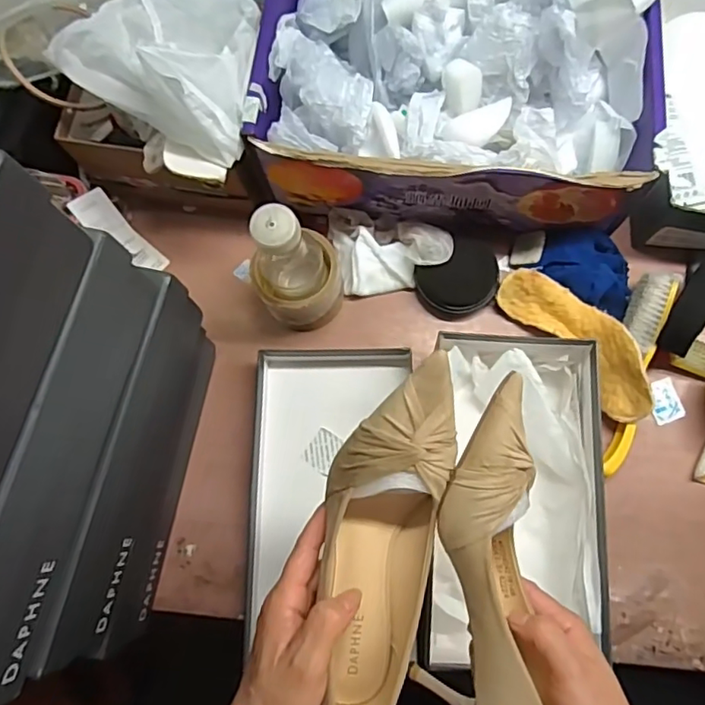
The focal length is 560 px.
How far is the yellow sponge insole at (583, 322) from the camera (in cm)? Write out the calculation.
Endpoints: (510, 273), (650, 414)
Real size ≈ 21.4 cm
Size in the image = √((650 - 510)² + (414 - 273)²) = 199 px
Depth = focal length · real size / size in the image = 560 · 21.4 / 199 = 60.2 cm
